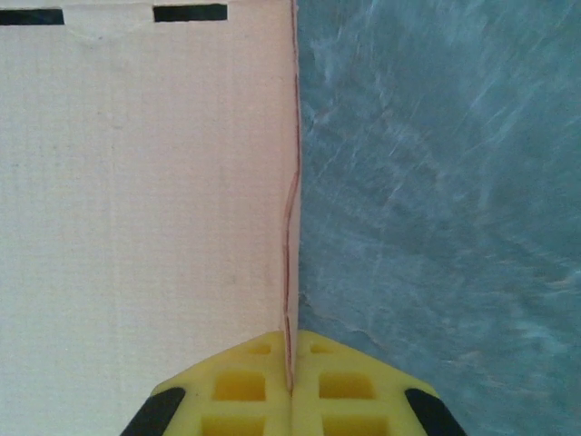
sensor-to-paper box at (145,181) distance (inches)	5
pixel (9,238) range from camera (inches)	5
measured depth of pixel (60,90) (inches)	4
